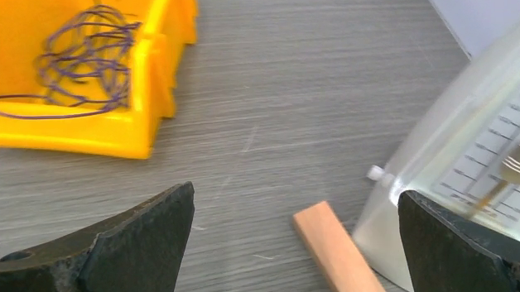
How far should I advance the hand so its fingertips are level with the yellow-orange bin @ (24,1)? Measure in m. 0.169 meters.
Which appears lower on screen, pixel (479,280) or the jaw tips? Pixel (479,280).
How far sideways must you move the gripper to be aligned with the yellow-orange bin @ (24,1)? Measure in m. Left: 0.200 meters.
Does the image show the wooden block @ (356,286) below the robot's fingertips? Yes.
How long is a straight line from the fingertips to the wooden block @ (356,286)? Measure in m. 0.095 meters.
